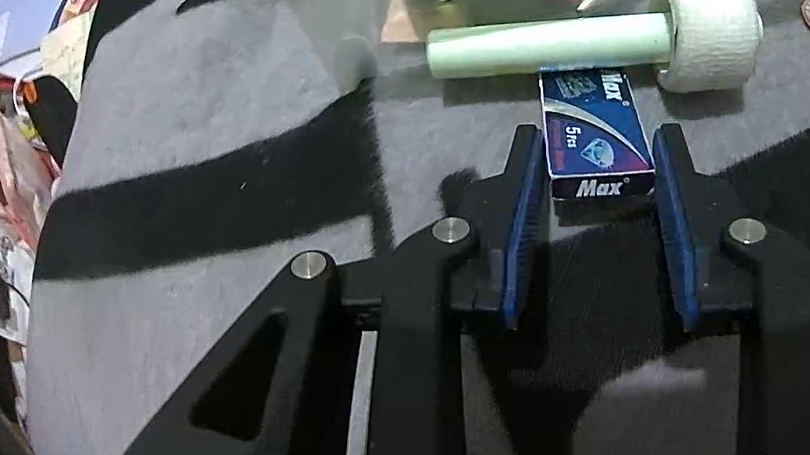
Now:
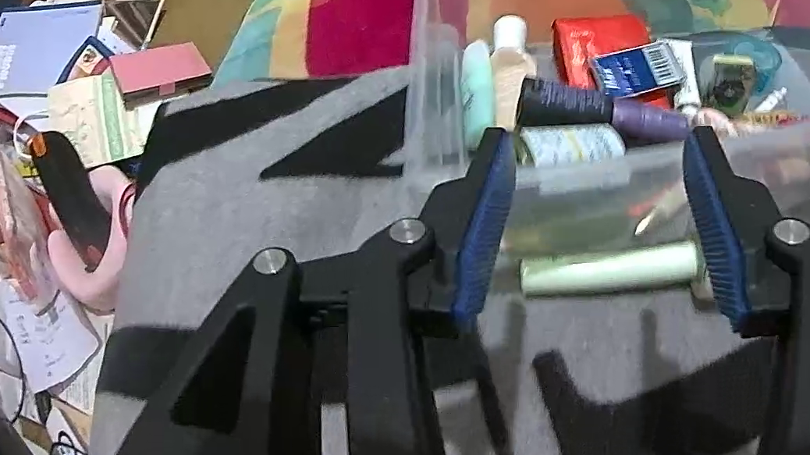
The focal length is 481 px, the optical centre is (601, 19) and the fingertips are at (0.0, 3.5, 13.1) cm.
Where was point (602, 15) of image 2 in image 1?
out of view
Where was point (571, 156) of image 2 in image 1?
out of view
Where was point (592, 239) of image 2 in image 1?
[520, 13]
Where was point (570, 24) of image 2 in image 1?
out of view
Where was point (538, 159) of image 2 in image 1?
out of view
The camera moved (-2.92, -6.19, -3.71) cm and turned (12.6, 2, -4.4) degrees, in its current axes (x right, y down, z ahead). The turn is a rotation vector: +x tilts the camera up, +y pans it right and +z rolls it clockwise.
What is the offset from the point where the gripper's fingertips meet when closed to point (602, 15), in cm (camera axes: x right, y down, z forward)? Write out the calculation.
Match in image 1: out of view, so can't triangulate
Depth by eye ≈ 30.8 cm
Right of the camera = (x - centre x) · depth / focal length = (602 - 601) · 30.8 / 481 = 0.1 cm
Down from the camera = (y - centre y) · depth / focal length = (15 - 19) · 30.8 / 481 = -0.3 cm
Offset = (right, down, depth) - fingertips = (0.1, -0.3, 30.8) - (0.0, 3.5, 13.1) = (0.1, -3.8, 17.7) cm
Would the fingertips close on that exact spot? no
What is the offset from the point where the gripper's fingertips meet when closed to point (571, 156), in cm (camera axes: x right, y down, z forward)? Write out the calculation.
Match in image 1: out of view, so can't triangulate
Depth by eye ≈ 18.0 cm
Right of the camera ≈ -1.2 cm
Down from the camera ≈ 5.3 cm
Offset = (right, down, depth) - fingertips = (-1.2, 5.3, 18.0) - (0.0, 3.5, 13.1) = (-1.2, 1.8, 4.9) cm
Would the fingertips close on that exact spot? no
